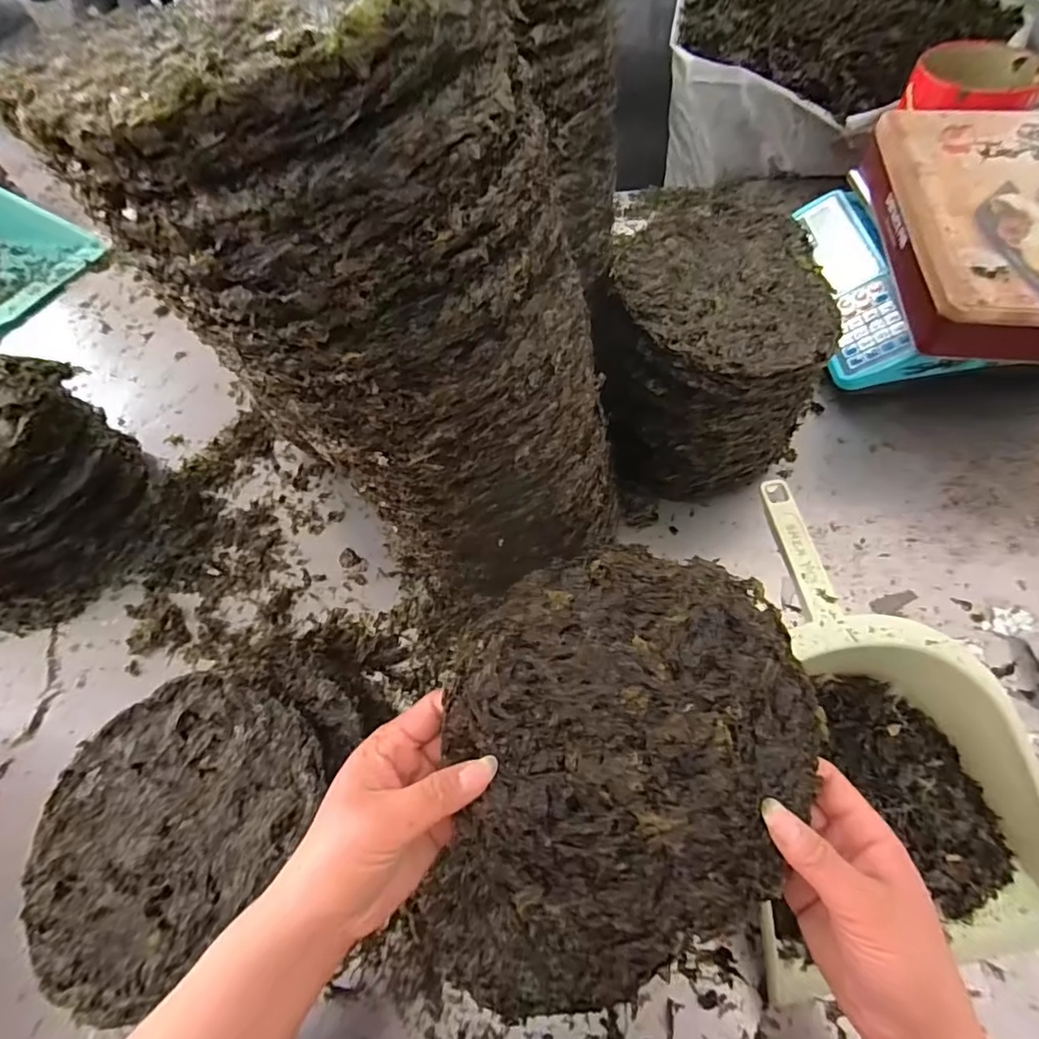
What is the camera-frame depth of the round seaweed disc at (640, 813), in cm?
28.2
